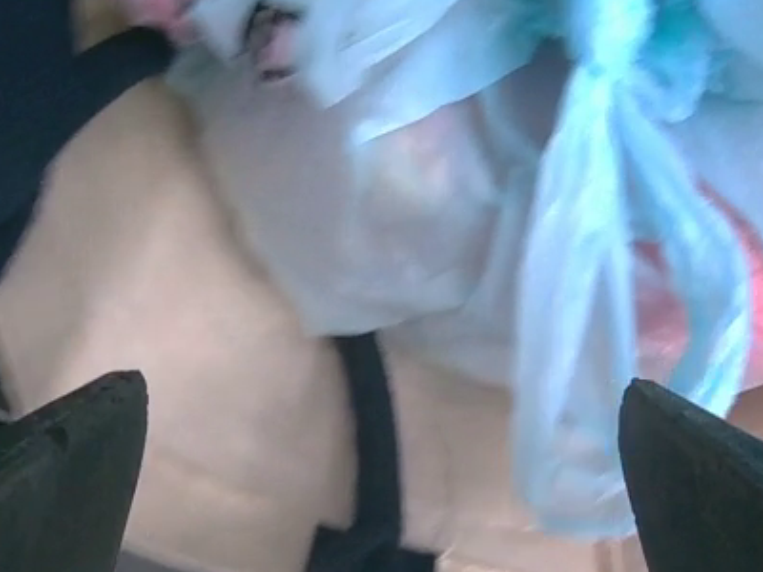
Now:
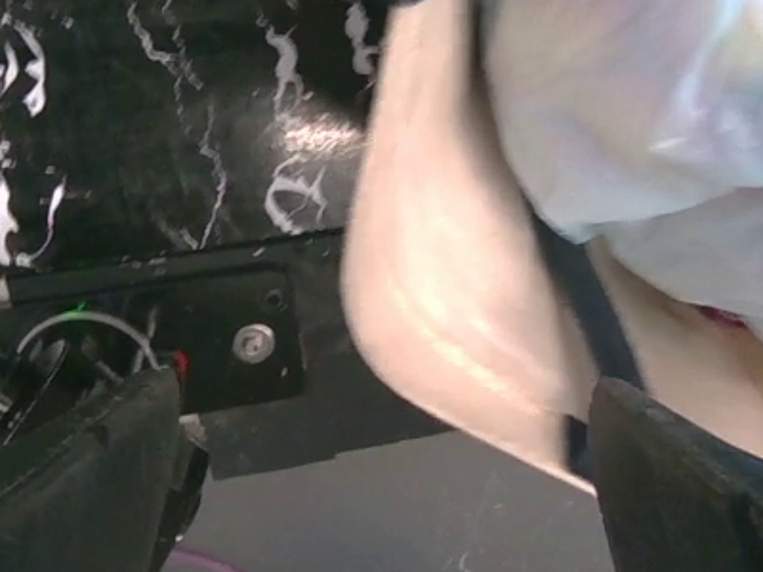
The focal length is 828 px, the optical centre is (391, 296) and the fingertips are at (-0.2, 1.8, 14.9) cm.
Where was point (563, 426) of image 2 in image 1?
[312, 536]
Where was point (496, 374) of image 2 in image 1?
[251, 495]
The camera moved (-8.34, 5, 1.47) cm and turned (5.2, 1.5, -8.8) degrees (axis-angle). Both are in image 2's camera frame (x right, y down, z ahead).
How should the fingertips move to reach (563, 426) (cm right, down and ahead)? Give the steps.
Same point in image 1: (312, 536)
Lens distortion: small
With the camera's turn undone = (312, 536) rotated by (-5.2, -1.5, 8.8) degrees = (244, 603)
Disparity in x = 244 - 563 = -319 px
Pixels from centre = 244 - 391 = -147 px
Depth = (focal length · move right - pixels from centre · move ahead) / disparity = (828 · (-8.34) - (-147) · 1.47) / (-319) = (-6905.52 - (-216.09)) / (-319) = -6689.43 / (-319) = 21.0 cm
Right of the camera = (x - centre x) · depth / focal length = (563 - 391) · 21.0 / 828 = 4.4 cm
Down from the camera = (y - centre y) · depth / focal length = (426 - 296) · 21.0 / 828 = 3.3 cm
Offset = (right, down, depth) - fingertips = (4.4, 3.3, 21.0) - (-0.2, 1.8, 14.9) = (4.6, 1.5, 6.1) cm
Between the fingers? no
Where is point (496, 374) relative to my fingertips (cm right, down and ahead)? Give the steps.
Same point in image 1: (251, 495)
Lens distortion: small
With the camera's turn undone = (251, 495) rotated by (-5.2, -1.5, 8.8) degrees = (189, 551)
Disparity in x = 189 - 496 = -307 px
Pixels from centre = 189 - 391 = -202 px
Depth = (focal length · move right - pixels from centre · move ahead) / disparity = (828 · (-8.34) - (-202) · 1.47) / (-307) = (-6905.52 - (-296.94)) / (-307) = -6608.58 / (-307) = 21.5 cm
Right of the camera = (x - centre x) · depth / focal length = (496 - 391) · 21.5 / 828 = 2.7 cm
Down from the camera = (y - centre y) · depth / focal length = (374 - 296) · 21.5 / 828 = 2.0 cm
Offset = (right, down, depth) - fingertips = (2.7, 2.0, 21.5) - (-0.2, 1.8, 14.9) = (2.9, 0.2, 6.6) cm
Between the fingers? no
